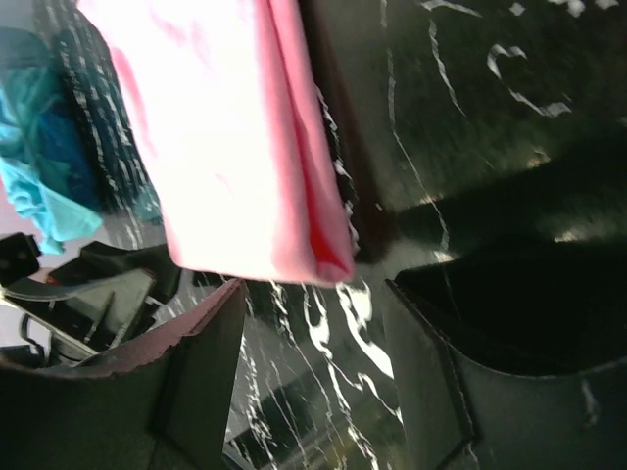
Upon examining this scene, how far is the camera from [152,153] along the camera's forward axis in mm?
276

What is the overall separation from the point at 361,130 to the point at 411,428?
98 mm

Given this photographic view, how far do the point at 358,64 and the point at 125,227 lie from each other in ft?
1.754

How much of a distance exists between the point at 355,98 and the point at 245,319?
20.2 cm

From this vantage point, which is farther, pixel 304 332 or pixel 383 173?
pixel 304 332

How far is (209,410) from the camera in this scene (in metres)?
0.099

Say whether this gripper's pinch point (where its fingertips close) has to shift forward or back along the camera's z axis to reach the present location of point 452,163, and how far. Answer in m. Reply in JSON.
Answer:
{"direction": "back", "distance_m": 0.036}

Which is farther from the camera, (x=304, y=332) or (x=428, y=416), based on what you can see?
(x=304, y=332)

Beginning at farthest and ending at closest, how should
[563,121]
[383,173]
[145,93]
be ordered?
[145,93], [383,173], [563,121]

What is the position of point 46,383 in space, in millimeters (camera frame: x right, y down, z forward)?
(-31, 16, 43)

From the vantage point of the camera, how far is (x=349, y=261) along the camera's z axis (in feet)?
0.510

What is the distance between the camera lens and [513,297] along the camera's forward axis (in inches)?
4.36

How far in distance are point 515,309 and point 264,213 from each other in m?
0.103

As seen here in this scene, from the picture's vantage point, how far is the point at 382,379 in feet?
0.572

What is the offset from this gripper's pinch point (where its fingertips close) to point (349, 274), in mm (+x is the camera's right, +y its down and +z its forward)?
(15, -5, 7)

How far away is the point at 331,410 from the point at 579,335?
6.24 inches

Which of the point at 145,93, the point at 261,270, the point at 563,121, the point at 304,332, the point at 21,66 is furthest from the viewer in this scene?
the point at 21,66

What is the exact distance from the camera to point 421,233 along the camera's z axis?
0.131 m

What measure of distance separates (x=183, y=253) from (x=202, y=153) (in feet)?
0.331

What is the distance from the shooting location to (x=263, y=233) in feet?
0.563

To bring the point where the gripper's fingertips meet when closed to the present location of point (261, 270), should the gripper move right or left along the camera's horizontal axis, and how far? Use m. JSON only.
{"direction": "left", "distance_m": 0.025}

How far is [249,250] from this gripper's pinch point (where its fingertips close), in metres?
0.052

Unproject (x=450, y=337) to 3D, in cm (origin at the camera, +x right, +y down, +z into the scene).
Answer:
(3.1, 2.3, 8.9)

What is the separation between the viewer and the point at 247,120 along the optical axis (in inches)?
6.22

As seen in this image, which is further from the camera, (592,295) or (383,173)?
(383,173)

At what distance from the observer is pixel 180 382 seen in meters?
0.079

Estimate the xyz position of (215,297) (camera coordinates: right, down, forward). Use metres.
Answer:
(-0.033, 0.019, 0.125)
